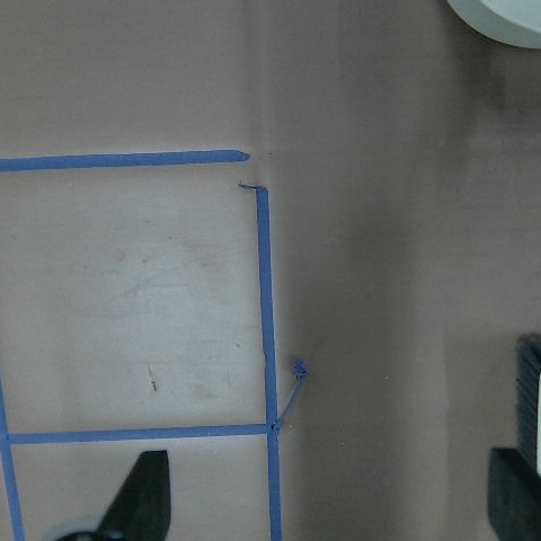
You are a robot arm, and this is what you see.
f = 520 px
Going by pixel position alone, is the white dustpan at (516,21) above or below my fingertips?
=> above
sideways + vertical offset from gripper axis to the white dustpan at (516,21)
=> right 14.5cm and up 21.1cm
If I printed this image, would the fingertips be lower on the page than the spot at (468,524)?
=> no
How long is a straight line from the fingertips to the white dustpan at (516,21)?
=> 35.0cm
